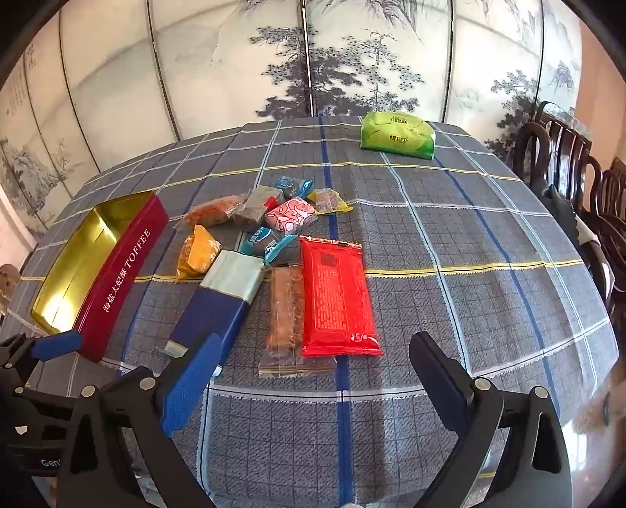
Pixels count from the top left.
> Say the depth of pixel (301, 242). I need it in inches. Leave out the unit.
8.5
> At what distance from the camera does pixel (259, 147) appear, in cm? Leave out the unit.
45.2
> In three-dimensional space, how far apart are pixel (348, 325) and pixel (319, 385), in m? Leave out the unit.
0.050
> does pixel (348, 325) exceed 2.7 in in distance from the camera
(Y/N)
Y
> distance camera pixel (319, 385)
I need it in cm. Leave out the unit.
15.9
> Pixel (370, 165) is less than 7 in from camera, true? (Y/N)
N
